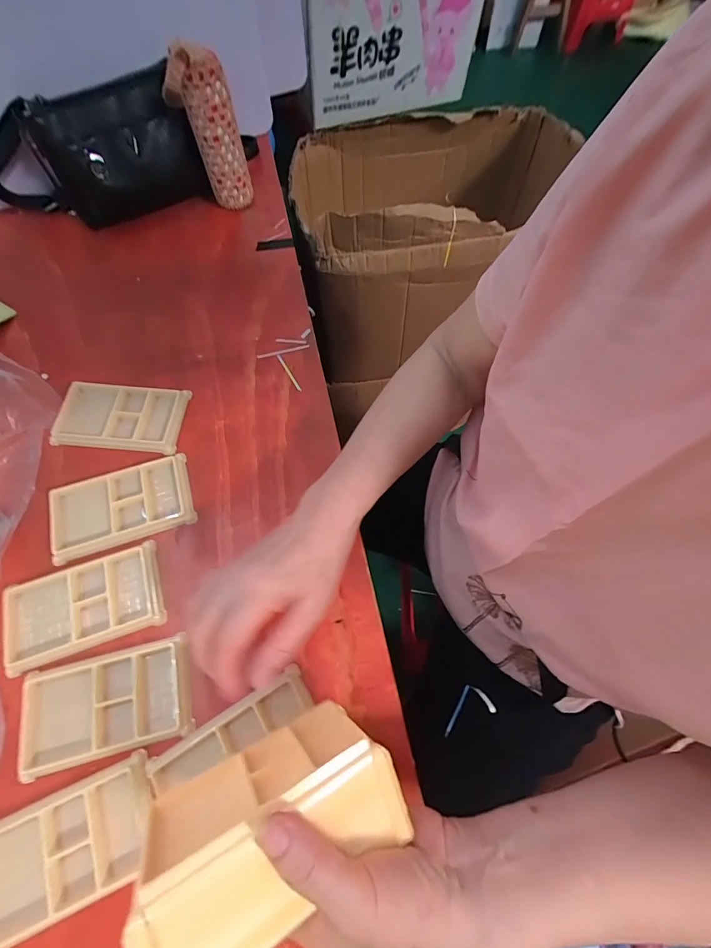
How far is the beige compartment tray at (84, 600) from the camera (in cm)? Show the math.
Endpoints: (3, 636), (160, 584)
Real size: about 15.5 cm
Apparent size = sqrt((160 - 3)^2 + (636 - 584)^2) = 165 px
Focal length: about 380 px
Depth = focal length * real size / apparent size = 380 * 15.5 / 165 = 35.7 cm
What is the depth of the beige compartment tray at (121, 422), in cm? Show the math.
Endpoints: (57, 413), (182, 423)
Real size: about 14.0 cm
Apparent size = sqrt((182 - 57)^2 + (423 - 413)^2) = 125 px
Depth = focal length * real size / apparent size = 380 * 14.0 / 125 = 42.6 cm
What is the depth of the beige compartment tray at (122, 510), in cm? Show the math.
Endpoints: (49, 530), (190, 489)
Real size: about 15.2 cm
Apparent size = sqrt((190 - 49)^2 + (530 - 489)^2) = 147 px
Depth = focal length * real size / apparent size = 380 * 15.2 / 147 = 39.3 cm
